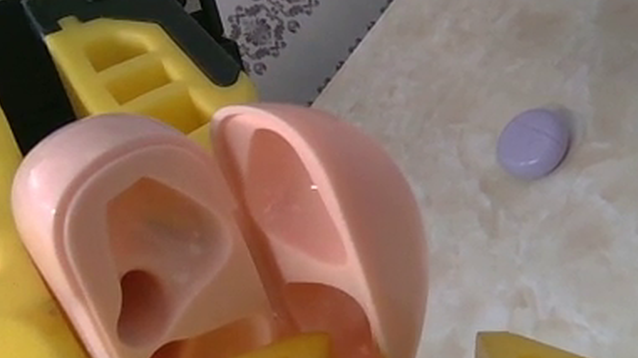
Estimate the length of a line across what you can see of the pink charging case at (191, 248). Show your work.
Real size ~ 4.9 cm
Edges: (21, 235), (425, 266)
Apparent size = sqrt((425 - 21)**2 + (266 - 235)**2) = 405 px
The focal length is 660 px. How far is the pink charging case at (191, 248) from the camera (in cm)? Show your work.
Depth = focal length * real size / apparent size = 660 * 4.9 / 405 = 8.0 cm
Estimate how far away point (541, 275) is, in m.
0.39
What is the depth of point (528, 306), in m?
0.38
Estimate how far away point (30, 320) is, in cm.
7.7
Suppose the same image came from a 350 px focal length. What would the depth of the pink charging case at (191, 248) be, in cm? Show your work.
Depth = focal length * real size / apparent size = 350 * 4.9 / 405 = 4.2 cm
